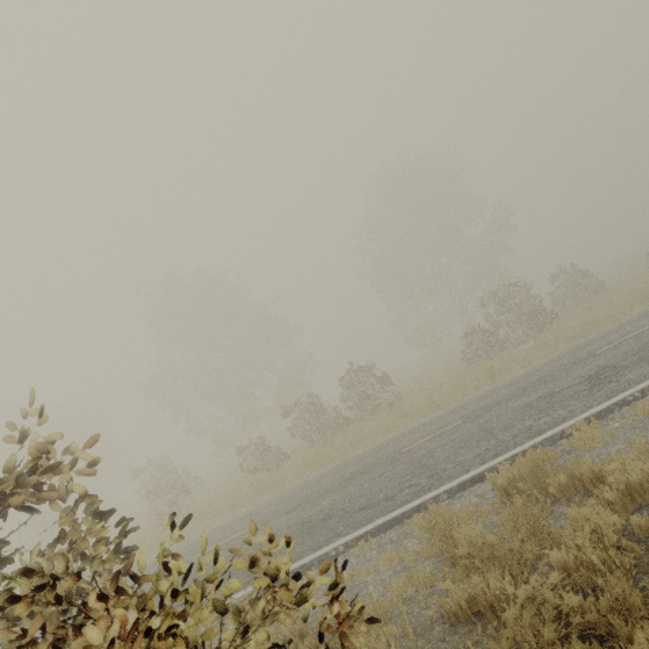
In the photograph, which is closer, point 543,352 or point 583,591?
point 583,591

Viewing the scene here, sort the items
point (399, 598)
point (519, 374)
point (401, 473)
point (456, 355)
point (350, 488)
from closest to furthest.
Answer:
1. point (399, 598)
2. point (401, 473)
3. point (350, 488)
4. point (519, 374)
5. point (456, 355)

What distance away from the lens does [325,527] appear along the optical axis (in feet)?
27.3

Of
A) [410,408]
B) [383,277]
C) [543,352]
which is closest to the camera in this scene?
[543,352]

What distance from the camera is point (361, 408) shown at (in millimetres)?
22160

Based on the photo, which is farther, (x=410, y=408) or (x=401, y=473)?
(x=410, y=408)

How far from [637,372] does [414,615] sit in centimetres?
683

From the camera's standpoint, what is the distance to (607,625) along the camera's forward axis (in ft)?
10.8

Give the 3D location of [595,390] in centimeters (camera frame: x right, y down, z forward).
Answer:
(541, 132, 867)

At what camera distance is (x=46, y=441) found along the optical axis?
3642mm

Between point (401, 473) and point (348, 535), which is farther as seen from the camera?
point (401, 473)

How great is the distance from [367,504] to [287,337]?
32.5 meters

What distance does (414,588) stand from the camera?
508 cm

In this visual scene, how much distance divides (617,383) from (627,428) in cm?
205

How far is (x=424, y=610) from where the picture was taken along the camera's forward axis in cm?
469

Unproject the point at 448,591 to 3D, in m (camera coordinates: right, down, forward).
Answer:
(1.38, 2.98, 4.82)

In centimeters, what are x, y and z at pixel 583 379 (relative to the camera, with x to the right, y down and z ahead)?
(579, 124, 973)

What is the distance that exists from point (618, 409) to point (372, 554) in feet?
16.1

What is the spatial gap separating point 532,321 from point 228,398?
23306mm

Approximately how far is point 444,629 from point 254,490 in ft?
43.9

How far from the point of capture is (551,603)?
3.62 meters
